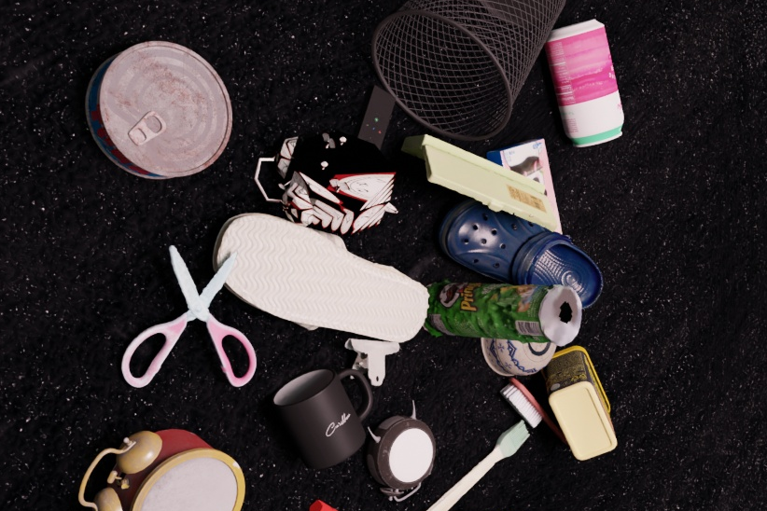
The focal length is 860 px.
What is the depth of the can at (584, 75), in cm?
123.4
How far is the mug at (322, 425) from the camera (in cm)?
98.4
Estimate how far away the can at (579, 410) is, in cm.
124.0
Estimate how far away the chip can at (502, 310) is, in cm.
105.1
